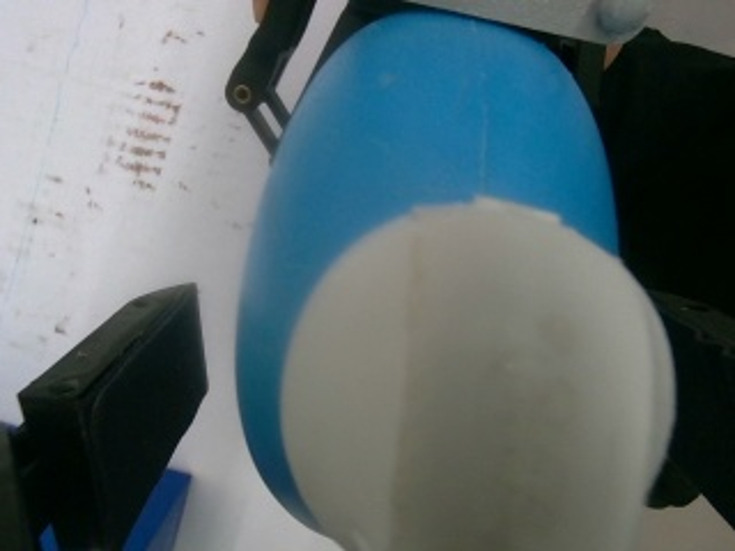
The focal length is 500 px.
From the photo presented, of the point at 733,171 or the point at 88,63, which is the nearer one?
the point at 88,63

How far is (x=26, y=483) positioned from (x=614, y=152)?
1.563 ft

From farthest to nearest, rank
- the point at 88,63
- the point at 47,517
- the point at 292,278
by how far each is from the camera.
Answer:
the point at 88,63 → the point at 292,278 → the point at 47,517

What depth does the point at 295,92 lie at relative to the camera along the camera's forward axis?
33.7 cm

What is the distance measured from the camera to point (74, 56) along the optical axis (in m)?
0.326

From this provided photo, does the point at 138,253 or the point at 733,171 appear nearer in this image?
the point at 138,253

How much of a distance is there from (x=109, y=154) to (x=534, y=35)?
0.991 ft

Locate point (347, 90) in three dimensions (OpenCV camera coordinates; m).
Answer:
(-0.004, -0.036, 0.097)

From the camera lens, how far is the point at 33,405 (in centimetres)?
6.0

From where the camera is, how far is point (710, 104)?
1.348 ft

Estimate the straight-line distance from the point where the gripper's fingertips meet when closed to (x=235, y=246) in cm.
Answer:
25.2

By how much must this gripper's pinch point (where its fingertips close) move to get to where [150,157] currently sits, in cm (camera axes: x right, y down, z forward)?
(-15.5, -8.8, 22.1)

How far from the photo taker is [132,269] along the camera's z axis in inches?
13.43

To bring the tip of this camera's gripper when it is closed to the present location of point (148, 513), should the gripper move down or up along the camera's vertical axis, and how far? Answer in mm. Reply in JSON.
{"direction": "down", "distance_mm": 139}

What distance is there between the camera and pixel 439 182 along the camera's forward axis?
0.272ft

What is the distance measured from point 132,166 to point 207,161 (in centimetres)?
5.1

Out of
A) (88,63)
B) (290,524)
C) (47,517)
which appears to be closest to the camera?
(47,517)

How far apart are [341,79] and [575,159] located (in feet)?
0.159

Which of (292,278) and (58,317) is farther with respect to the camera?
(58,317)

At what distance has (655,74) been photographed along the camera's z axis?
42.7cm

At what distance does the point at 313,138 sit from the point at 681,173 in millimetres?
418

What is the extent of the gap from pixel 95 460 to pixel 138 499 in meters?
0.015

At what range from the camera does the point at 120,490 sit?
0.069m

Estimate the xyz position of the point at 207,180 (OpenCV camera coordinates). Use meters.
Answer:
(-0.109, -0.065, 0.338)

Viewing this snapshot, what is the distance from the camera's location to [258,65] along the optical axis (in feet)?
0.447

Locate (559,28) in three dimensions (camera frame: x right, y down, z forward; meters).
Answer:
(0.046, -0.060, 0.120)

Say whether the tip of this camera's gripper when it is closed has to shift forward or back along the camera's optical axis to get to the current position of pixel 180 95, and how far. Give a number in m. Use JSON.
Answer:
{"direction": "forward", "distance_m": 0.219}
